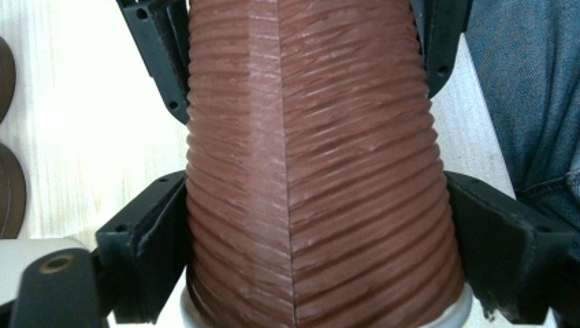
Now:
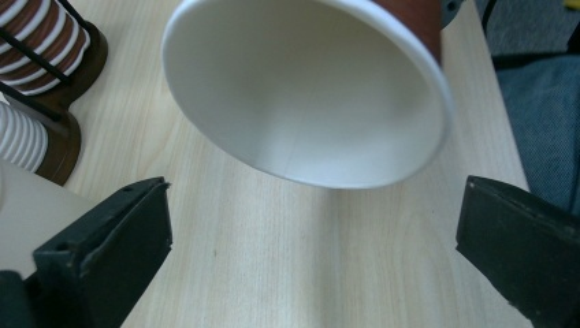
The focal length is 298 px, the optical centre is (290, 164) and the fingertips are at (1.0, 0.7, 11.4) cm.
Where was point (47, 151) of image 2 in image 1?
out of view
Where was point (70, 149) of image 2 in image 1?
[12, 187]
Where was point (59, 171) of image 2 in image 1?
[8, 222]
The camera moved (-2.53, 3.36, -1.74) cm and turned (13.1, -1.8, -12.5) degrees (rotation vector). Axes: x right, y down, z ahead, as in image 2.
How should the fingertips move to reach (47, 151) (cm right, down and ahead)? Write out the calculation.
In image 1: out of view, so can't triangulate
Depth by eye: about 23.8 cm
Right of the camera: about -19.6 cm
Down from the camera: about -1.1 cm
From the fingertips = (right, down, depth) - fingertips = (-19.6, -1.1, 23.8) - (1.0, 0.7, 11.4) = (-20.6, -1.8, 12.4) cm
Between the fingers? no
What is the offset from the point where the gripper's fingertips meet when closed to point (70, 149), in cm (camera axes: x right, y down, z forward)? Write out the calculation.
In image 1: (12, 187)
Lens distortion: small
Without the rotation = (12, 187) rotated by (-13.1, 1.8, 12.5) degrees = (18, 195)
Disparity in x = 18 - 70 = -52 px
Pixels from centre = 18 - 290 = -272 px
Depth = (focal length * move right - pixels from centre * move ahead) / disparity = (298 * (-2.53) - (-272) * (-1.74)) / (-52) = (-753.94 - 473.28) / (-52) = -1227.22 / (-52) = 23.6 cm
Right of the camera: about -17.6 cm
Down from the camera: about -1.2 cm
From the fingertips = (right, down, depth) - fingertips = (-17.6, -1.2, 23.6) - (1.0, 0.7, 11.4) = (-18.6, -1.9, 12.2) cm
Between the fingers? no
